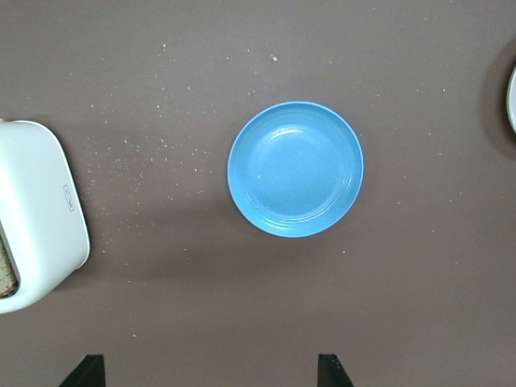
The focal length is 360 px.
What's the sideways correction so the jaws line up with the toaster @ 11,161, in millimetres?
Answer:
238 mm to the left
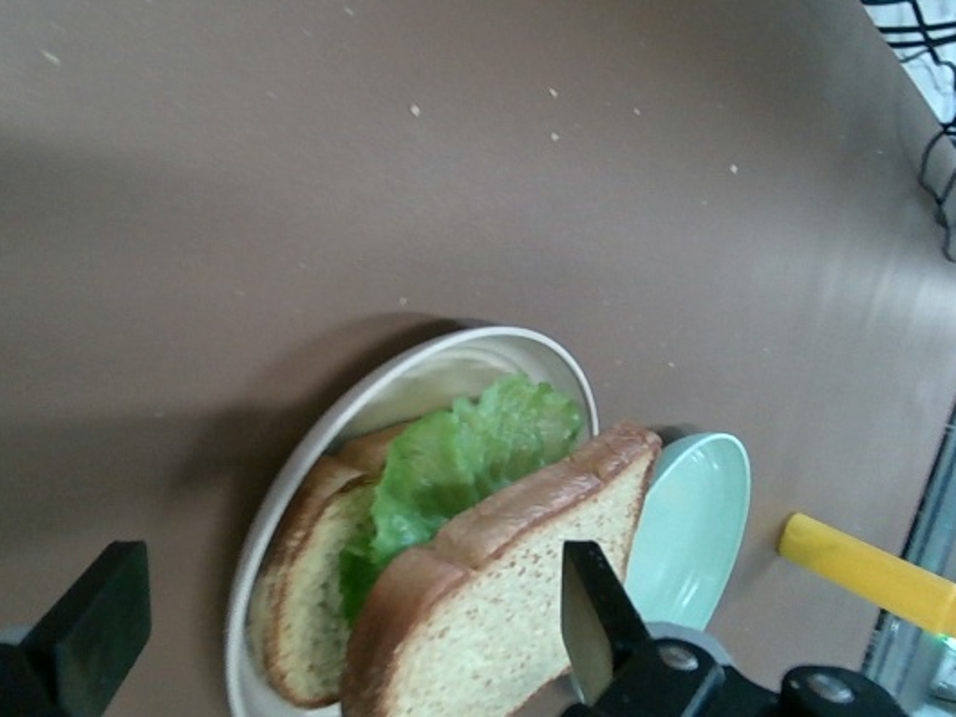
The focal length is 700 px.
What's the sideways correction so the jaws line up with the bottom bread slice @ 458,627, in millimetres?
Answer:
27 mm to the right
